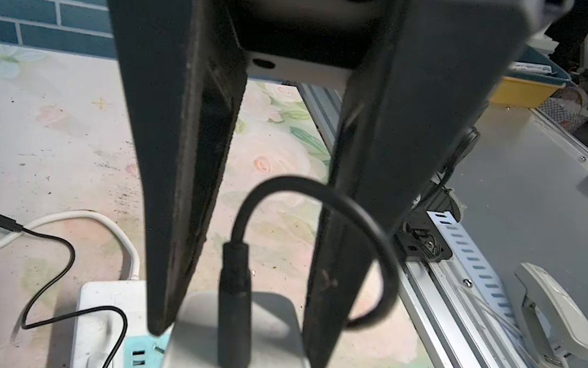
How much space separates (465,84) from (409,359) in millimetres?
338

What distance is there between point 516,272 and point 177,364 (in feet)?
1.532

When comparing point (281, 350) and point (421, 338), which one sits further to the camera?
point (421, 338)

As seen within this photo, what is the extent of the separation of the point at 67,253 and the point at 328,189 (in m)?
0.308

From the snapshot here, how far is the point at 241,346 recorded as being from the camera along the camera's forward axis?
0.075 m

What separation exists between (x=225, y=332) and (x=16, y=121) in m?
0.444

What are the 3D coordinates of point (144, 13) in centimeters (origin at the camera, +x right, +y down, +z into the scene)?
(-2.8, -2.9, 6.4)

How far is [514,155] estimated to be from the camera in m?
0.733

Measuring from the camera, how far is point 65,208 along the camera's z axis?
1.061 ft

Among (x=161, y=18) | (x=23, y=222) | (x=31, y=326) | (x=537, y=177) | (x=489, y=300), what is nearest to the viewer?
(x=161, y=18)

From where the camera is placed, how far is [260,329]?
0.285 ft

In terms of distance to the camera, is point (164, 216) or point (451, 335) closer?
point (164, 216)

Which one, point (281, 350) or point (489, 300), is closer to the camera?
point (281, 350)

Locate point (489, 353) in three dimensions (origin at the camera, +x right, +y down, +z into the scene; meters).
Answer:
(0.180, 0.151, 0.392)

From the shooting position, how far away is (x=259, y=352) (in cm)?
8.0

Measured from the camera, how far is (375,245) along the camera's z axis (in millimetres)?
72

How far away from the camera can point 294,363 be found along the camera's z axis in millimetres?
78

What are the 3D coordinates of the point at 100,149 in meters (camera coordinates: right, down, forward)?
(-0.225, -0.036, 0.394)

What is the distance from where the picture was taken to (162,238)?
7.6cm

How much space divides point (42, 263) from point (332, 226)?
30.5 centimetres

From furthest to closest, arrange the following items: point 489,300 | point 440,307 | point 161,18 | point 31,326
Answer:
1. point 489,300
2. point 440,307
3. point 31,326
4. point 161,18

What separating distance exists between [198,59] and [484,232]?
0.537 metres

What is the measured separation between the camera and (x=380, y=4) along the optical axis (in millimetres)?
74
